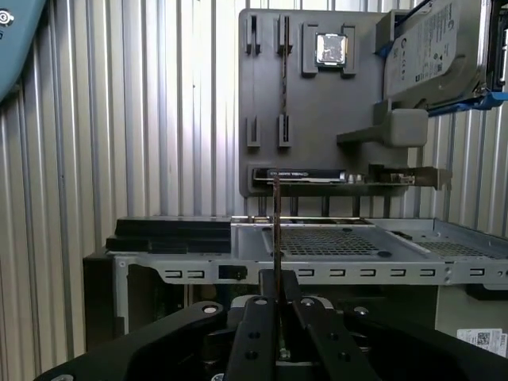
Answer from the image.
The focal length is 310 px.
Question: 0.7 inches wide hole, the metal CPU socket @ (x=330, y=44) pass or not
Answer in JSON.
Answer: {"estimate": false}

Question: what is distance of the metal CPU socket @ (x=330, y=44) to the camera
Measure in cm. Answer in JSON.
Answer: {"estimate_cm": 34.8}

